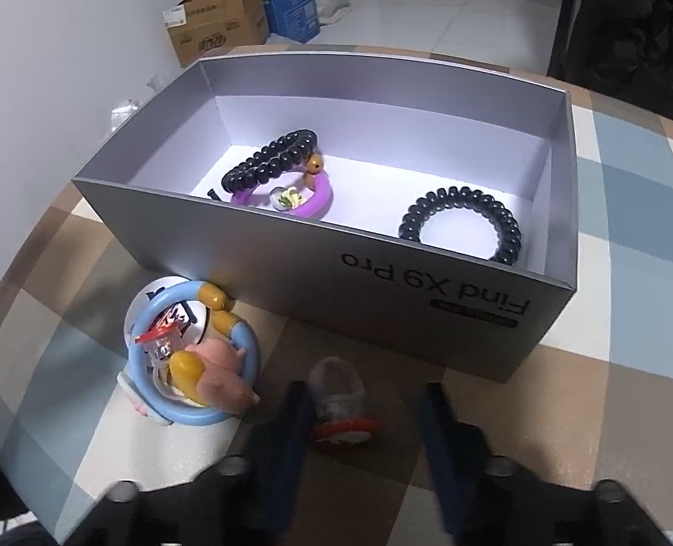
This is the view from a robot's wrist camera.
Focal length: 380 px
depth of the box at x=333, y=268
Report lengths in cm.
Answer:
10.2 cm
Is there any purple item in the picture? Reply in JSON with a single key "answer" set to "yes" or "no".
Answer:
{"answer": "yes"}
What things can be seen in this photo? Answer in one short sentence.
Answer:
An open grey box holding black coiled bands and a purple ring sits on a checked tablecloth, with a light blue ring, small toy-like trinkets, dark gripper fingers and boxes on the floor behind.
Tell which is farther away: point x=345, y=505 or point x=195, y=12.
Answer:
Point x=195, y=12
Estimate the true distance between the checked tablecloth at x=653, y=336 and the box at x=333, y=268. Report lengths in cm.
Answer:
13.5 cm
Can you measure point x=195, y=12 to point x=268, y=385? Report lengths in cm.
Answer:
112.2 cm
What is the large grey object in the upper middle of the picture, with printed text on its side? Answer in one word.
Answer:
Box
